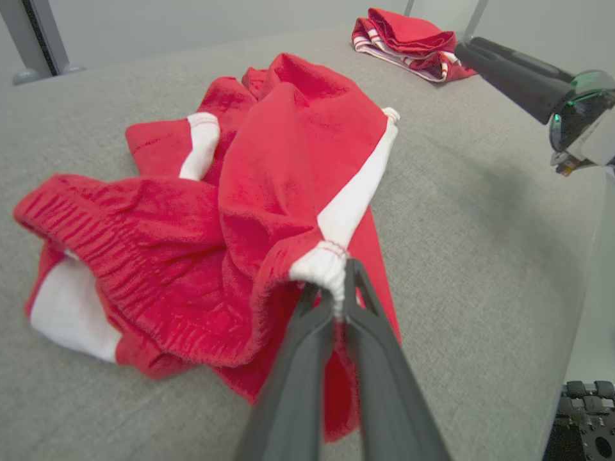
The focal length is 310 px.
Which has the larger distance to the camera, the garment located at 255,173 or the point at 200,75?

point at 200,75

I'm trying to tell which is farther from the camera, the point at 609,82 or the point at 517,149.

point at 517,149

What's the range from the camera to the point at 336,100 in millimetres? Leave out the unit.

238

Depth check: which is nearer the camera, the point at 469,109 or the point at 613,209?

point at 469,109

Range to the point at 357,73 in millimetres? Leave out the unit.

383

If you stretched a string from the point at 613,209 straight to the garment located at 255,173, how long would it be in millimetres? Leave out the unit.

1320

